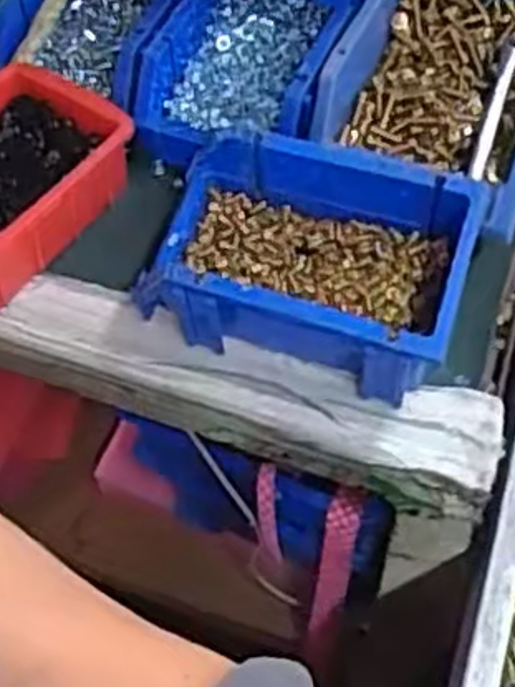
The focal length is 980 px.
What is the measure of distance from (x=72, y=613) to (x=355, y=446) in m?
0.208

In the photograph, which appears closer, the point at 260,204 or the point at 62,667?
the point at 62,667

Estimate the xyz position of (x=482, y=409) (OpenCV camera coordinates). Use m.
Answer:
(0.112, 0.032, 0.506)

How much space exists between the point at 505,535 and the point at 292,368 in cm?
13.2

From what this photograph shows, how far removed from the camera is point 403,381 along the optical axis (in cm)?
50.8

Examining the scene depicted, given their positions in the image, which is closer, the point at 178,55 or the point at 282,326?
the point at 282,326

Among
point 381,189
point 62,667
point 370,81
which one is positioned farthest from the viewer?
point 370,81

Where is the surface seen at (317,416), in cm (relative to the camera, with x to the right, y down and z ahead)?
(3.0, 3.6, 51.0)

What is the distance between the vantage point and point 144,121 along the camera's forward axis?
1.875ft

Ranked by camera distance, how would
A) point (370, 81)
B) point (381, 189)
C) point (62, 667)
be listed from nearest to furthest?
point (62, 667)
point (381, 189)
point (370, 81)

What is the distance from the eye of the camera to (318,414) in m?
0.510

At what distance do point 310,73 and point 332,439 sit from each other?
0.200 metres

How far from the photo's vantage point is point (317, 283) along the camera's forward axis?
51.3cm

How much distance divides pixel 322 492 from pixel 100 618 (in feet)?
1.155

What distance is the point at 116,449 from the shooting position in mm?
866

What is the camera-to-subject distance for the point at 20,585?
1.113 feet

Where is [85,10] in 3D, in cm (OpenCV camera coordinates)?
(-11.4, -22.1, 62.6)

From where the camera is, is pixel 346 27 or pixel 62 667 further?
pixel 346 27

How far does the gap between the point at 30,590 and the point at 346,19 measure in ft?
1.196

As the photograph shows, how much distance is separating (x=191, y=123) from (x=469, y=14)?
0.615 ft

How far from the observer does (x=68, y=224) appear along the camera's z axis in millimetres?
542

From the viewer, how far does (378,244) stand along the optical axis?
20.65 inches

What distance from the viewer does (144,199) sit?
0.603m
